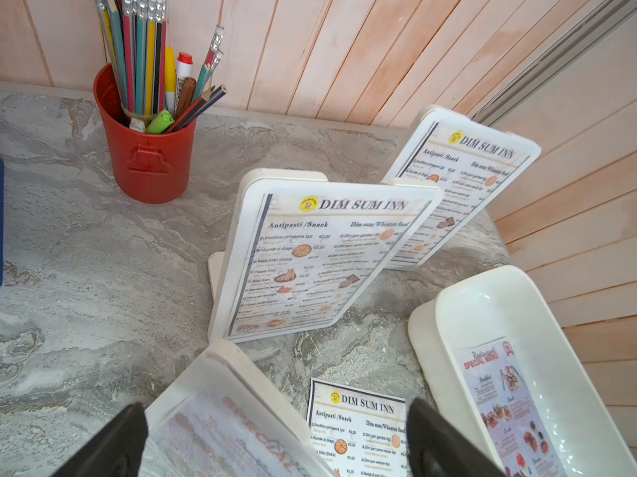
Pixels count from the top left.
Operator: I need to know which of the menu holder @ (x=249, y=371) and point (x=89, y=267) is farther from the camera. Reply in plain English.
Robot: Out of the menu holder @ (x=249, y=371) and point (x=89, y=267), the one further from the camera is point (x=89, y=267).
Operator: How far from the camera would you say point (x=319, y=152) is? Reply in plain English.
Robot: In this image, the depth of point (x=319, y=152) is roughly 20.0 inches.
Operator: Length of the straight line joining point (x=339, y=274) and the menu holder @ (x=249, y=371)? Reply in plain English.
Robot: As the crow flies, point (x=339, y=274) to the menu holder @ (x=249, y=371) is 6.8 inches.
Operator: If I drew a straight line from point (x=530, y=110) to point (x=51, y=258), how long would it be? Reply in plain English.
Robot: Point (x=530, y=110) and point (x=51, y=258) are 33.6 inches apart.
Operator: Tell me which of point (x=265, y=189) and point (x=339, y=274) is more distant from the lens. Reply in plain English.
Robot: From the camera's viewpoint, the farther of point (x=265, y=189) and point (x=339, y=274) is point (x=339, y=274).
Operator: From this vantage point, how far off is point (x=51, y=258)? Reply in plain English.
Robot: The image puts point (x=51, y=258) at a depth of 10.2 inches.
